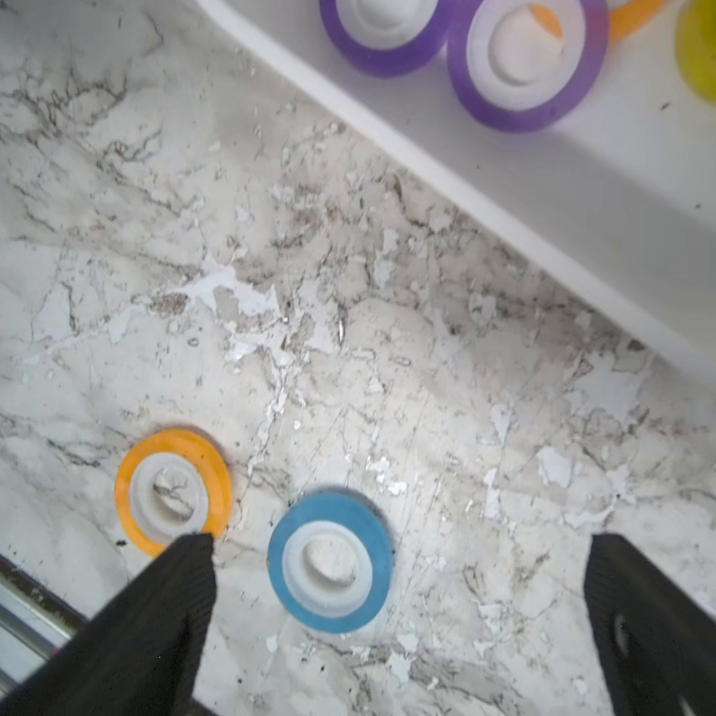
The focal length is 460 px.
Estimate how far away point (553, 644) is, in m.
0.18
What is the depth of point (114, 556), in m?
0.22
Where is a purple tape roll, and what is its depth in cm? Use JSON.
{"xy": [391, 62], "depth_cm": 17.3}
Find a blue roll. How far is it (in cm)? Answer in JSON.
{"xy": [332, 607], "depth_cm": 19.5}
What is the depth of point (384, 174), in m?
0.18
